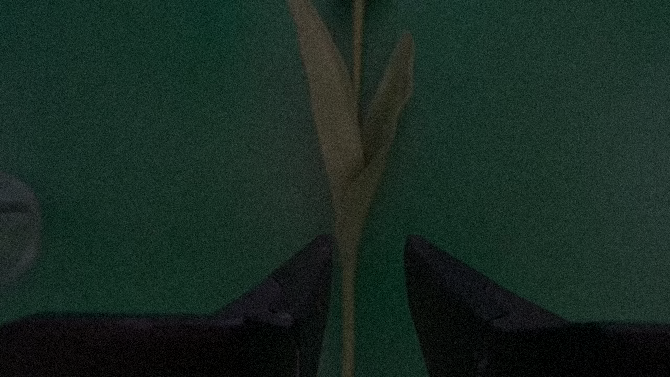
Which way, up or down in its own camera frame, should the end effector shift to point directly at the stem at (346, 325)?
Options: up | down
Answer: down
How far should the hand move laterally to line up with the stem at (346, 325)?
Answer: Left by 0.3 inches
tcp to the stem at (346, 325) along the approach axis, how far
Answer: 0.8 inches
